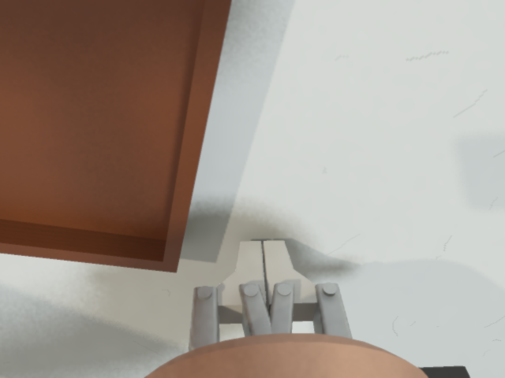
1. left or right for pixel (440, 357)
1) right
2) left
1) right
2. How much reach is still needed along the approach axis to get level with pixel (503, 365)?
0.5 centimetres.
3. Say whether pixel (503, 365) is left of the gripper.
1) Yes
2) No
2) No
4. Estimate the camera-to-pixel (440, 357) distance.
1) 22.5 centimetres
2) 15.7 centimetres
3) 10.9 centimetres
1) 22.5 centimetres
